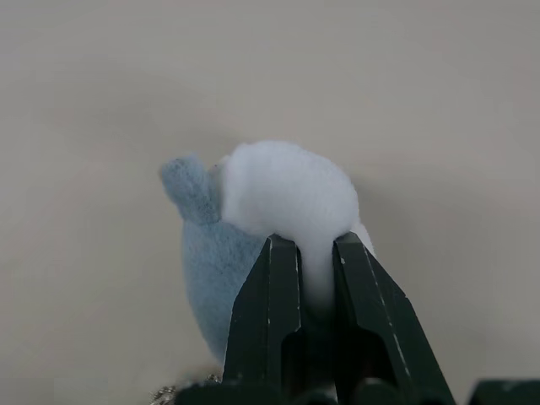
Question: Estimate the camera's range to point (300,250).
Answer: Its depth is about 78mm.

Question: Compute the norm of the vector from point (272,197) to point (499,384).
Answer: It's about 57mm.

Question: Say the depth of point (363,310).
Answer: About 63mm from the camera.

